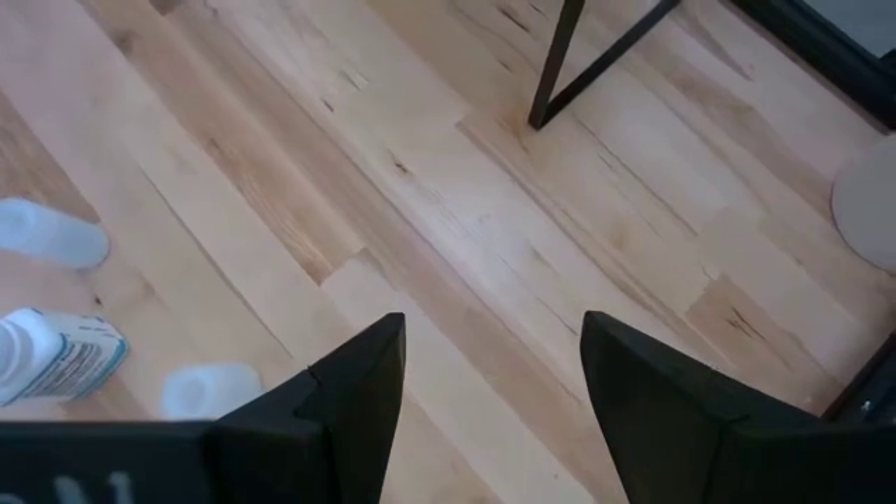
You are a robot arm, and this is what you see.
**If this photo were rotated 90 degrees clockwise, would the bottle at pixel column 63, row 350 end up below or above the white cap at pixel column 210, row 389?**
Above

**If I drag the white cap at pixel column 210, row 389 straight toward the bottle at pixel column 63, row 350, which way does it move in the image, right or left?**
Left

